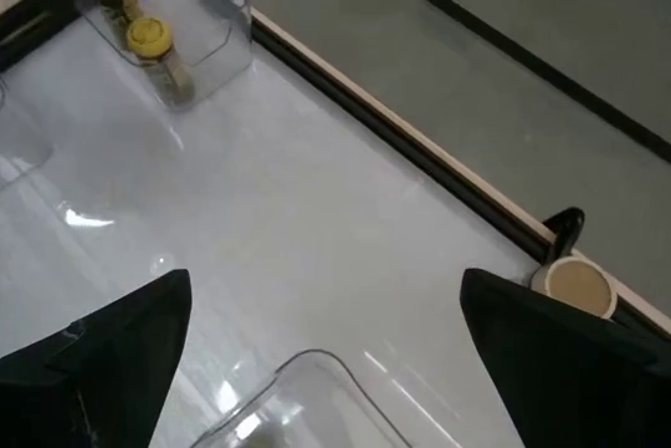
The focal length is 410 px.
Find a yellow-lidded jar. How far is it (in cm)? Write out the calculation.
Position in the image: (148, 35)
Edges: (143, 67), (177, 54)
Span in the image = sqrt((177 - 143)^2 + (67 - 54)^2) = 36 px
Physical span ≈ 4.1 cm
Distance from the camera = focal length * physical span / span in the image = 410 * 4.1 / 36 = 46.7 cm
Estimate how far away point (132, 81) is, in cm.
57.0
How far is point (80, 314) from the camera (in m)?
0.47
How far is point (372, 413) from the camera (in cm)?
41.8
